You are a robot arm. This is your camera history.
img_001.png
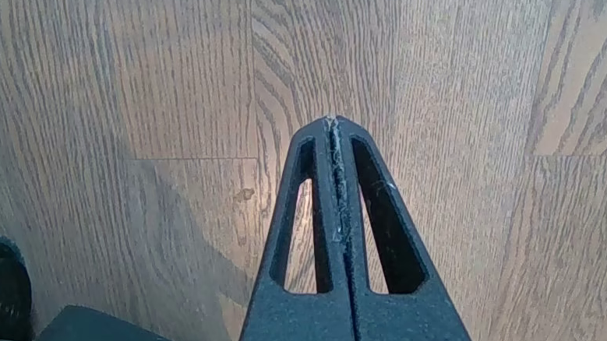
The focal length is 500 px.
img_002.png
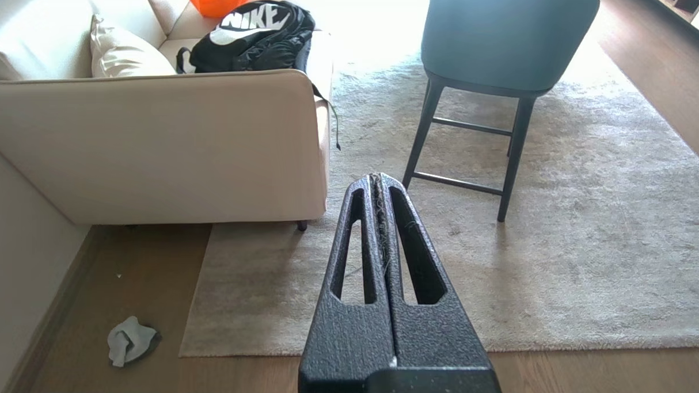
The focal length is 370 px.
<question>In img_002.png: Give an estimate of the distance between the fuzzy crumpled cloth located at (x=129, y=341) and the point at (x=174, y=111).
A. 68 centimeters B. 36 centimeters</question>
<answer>A</answer>
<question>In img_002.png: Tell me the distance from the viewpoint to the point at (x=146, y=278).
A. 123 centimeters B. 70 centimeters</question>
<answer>A</answer>
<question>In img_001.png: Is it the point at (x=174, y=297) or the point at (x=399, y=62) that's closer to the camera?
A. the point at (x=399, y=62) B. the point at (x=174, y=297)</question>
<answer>A</answer>
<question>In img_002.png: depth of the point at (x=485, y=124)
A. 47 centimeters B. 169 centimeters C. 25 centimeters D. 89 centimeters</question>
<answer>B</answer>
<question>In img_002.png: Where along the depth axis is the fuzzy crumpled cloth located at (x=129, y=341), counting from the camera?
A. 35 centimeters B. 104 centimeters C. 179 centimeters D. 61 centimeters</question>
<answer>B</answer>
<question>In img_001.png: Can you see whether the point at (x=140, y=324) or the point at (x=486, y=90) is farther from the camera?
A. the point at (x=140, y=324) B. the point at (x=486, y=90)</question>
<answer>A</answer>
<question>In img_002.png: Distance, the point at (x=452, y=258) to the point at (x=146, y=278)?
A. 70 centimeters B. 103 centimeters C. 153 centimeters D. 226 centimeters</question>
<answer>B</answer>
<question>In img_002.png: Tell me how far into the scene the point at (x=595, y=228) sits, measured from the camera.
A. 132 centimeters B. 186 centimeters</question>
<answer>A</answer>
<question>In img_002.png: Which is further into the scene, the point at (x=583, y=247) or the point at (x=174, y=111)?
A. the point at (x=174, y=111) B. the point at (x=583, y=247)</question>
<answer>B</answer>
